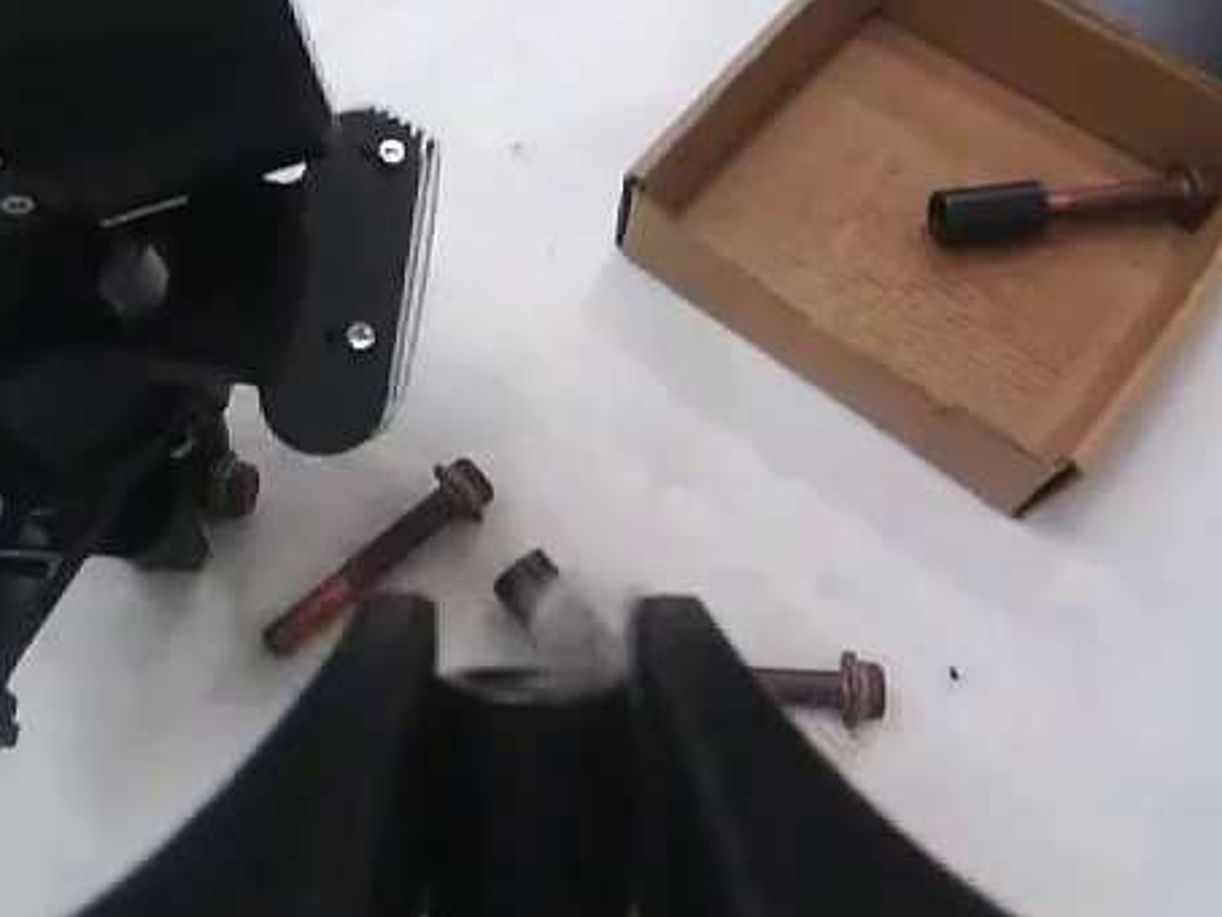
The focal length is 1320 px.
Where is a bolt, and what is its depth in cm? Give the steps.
Pixel: (468, 492)
Opposite edges: (285, 655), (480, 472)
Span in pixels = sqrt((480 - 285)^2 + (655 - 472)^2) = 267 px
True span ≈ 7.2 cm
Distance = focal length * true span / span in pixels = 1320 * 7.2 / 267 = 35.6 cm
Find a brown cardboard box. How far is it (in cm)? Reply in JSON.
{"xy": [923, 68], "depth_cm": 48.5}
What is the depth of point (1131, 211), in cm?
44.6
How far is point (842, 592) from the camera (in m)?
0.380
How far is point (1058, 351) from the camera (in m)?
0.425
